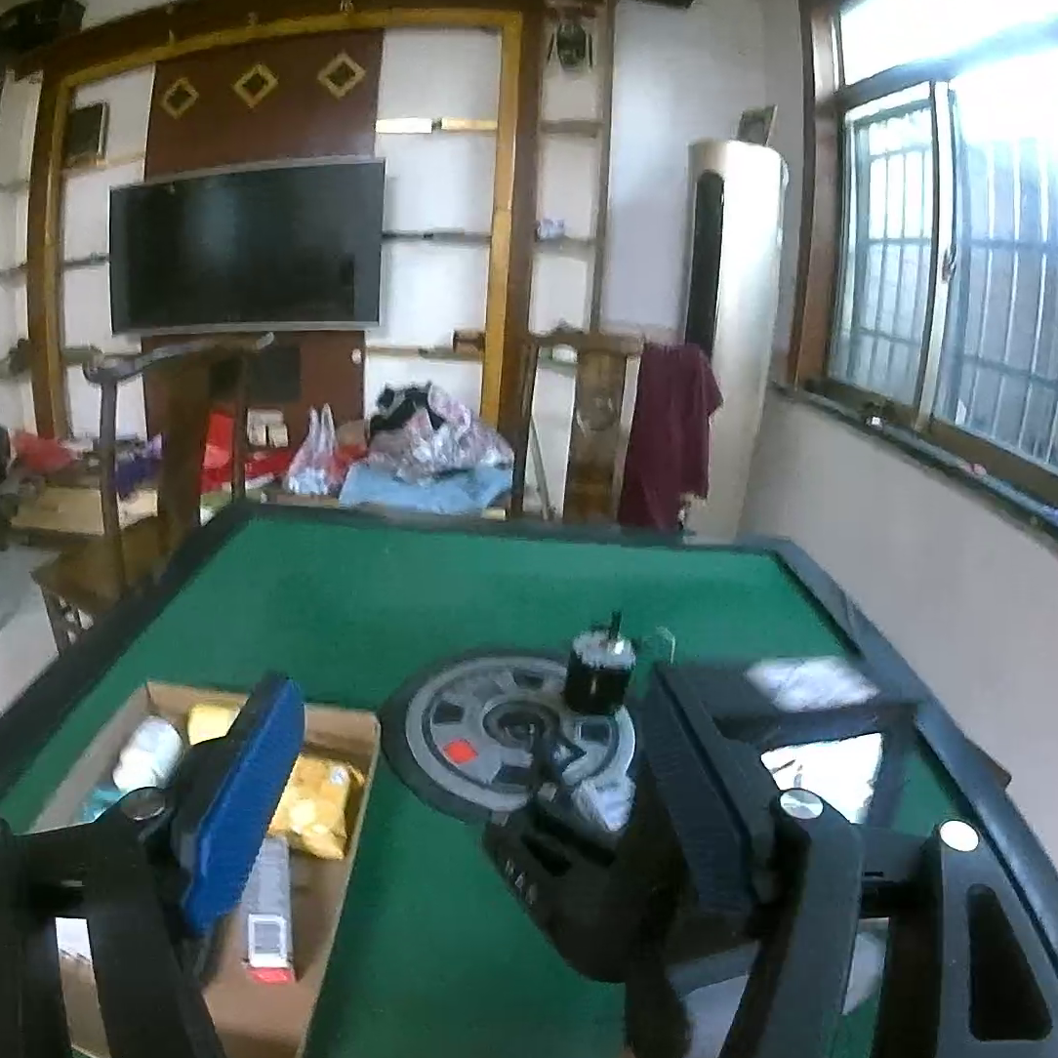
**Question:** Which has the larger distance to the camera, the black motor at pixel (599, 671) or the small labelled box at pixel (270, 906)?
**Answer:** The black motor.

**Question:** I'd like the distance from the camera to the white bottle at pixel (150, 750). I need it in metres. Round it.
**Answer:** Approximately 0.35 metres.

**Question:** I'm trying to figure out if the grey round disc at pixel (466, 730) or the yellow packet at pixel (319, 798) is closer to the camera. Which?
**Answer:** The yellow packet.

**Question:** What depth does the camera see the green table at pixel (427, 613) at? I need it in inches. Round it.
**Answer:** Approximately 24 inches.

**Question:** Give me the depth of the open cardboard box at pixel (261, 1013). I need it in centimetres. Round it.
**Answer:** Approximately 22 centimetres.

